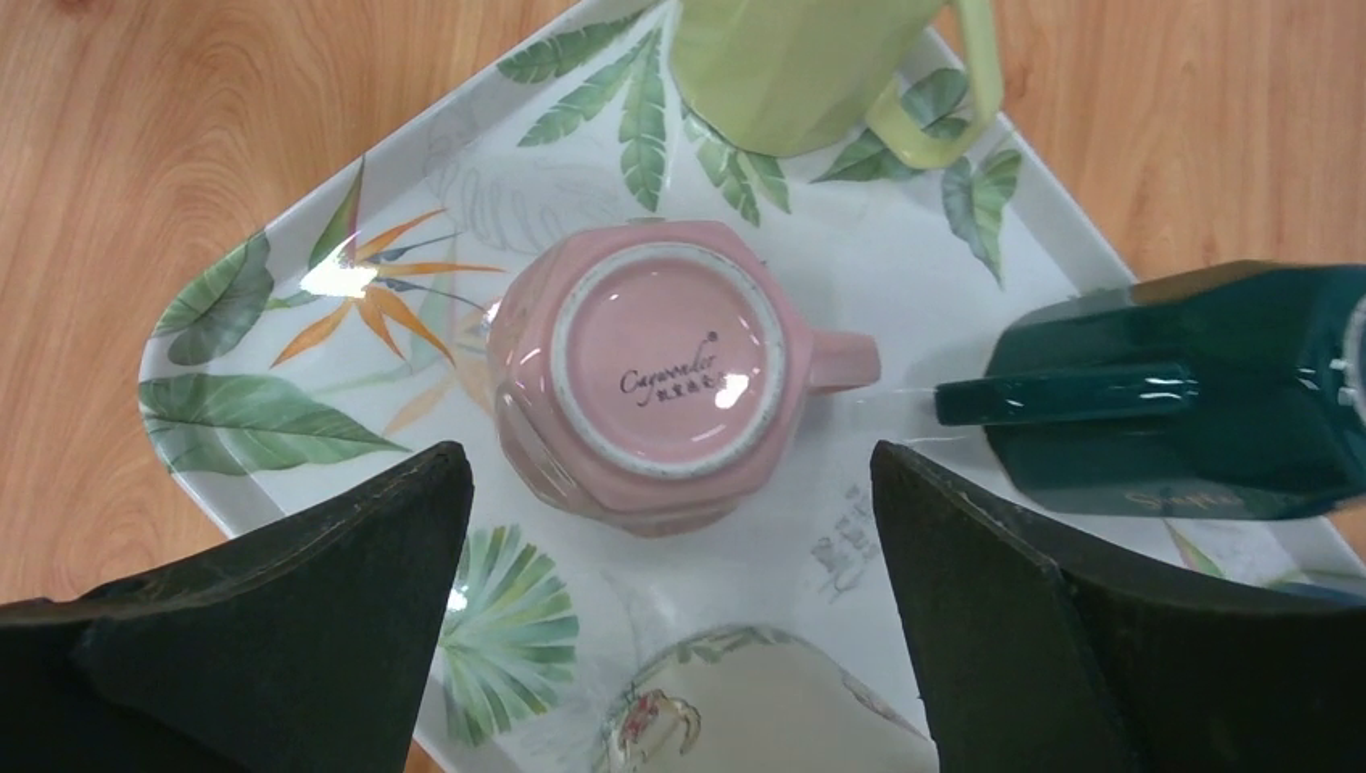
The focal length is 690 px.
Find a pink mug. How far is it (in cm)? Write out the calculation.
Location: (661, 361)
Edge pixels: (551, 250), (764, 482)
Size in the image = √((764 - 551)² + (482 - 250)²) = 315 px
Physical size ≈ 6.4 cm
Depth = focal length · physical size / size in the image = 690 · 6.4 / 315 = 14.0 cm
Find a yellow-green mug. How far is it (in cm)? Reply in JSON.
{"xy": [785, 65], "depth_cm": 21.1}
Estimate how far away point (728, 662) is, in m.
0.21
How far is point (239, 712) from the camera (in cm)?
7.3
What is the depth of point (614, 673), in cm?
23.8
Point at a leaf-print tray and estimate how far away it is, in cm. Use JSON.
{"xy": [314, 374], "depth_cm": 22.9}
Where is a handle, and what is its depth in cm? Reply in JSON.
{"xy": [1121, 390], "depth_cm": 19.8}
